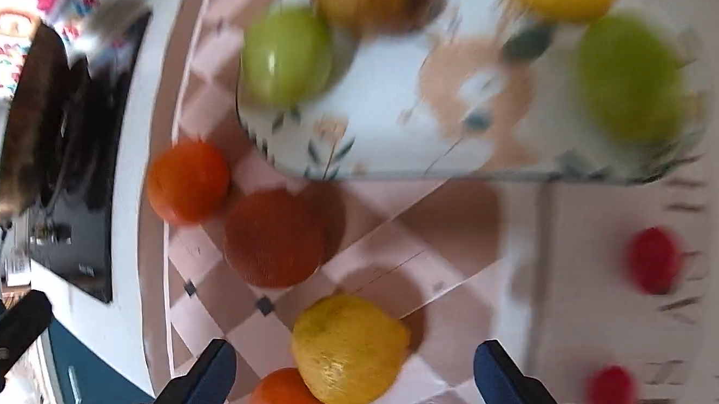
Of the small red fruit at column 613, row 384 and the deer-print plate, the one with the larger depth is the deer-print plate.
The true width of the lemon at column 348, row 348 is 5 cm.
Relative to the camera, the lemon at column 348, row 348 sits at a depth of 14 cm.
